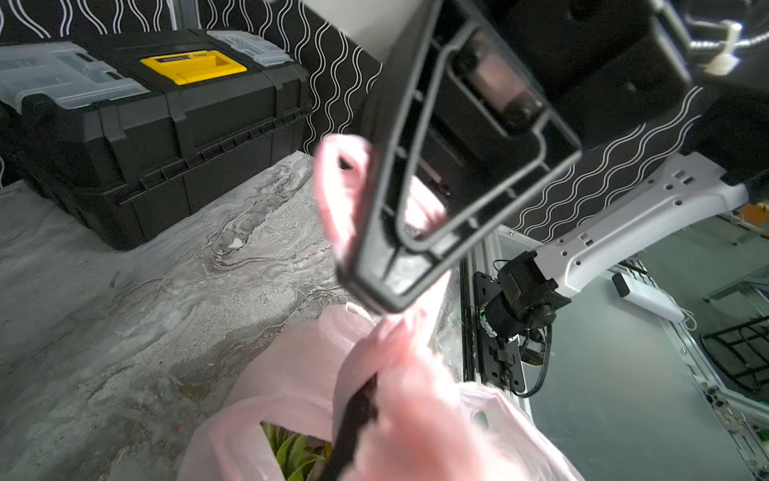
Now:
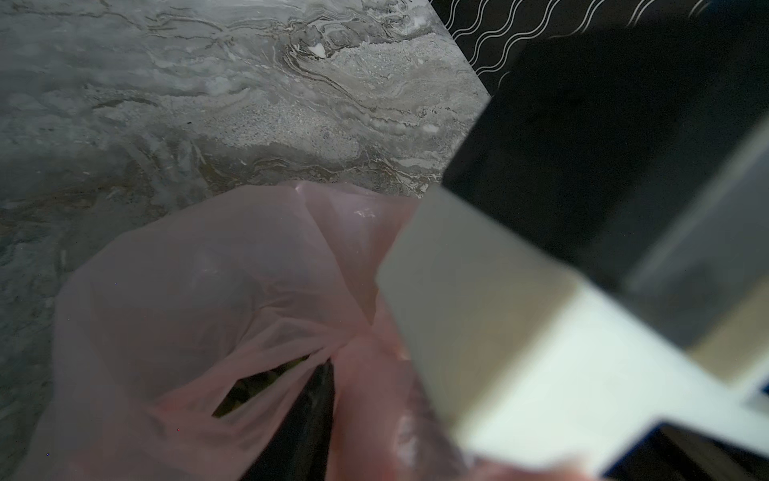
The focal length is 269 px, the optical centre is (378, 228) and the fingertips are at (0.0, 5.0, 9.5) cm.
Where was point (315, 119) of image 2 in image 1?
[253, 294]
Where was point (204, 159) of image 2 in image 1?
[181, 381]
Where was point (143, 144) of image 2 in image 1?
[132, 402]
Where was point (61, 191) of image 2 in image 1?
[83, 479]
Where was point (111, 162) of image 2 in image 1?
[112, 432]
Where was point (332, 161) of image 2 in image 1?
[277, 316]
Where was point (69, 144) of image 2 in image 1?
[78, 440]
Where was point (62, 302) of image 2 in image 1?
out of view
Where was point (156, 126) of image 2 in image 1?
[137, 382]
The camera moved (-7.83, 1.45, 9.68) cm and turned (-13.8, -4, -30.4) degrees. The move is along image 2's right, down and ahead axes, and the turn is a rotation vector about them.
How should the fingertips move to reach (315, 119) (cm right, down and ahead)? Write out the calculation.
Match in image 1: (253, 294)
Lens distortion: small, but non-square pixels can throw off triangulation
Estimated depth ≈ 29.5 cm
Right of the camera ≈ -6.9 cm
Down from the camera ≈ -11.1 cm
Offset = (right, down, depth) − fingertips = (-6.9, -11.1, 29.5) − (0.0, 5.0, 9.5) = (-6.9, -16.1, 20.0) cm
Between the fingers? no
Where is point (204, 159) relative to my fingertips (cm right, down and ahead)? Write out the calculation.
Match in image 1: (181, 381)
Lens distortion: small, but non-square pixels can throw off triangulation
Estimated depth ≈ 22.8 cm
Right of the camera ≈ -14.8 cm
Down from the camera ≈ -5.4 cm
Offset = (right, down, depth) − fingertips = (-14.8, -5.4, 22.8) − (0.0, 5.0, 9.5) = (-14.8, -10.4, 13.3) cm
Between the fingers? no
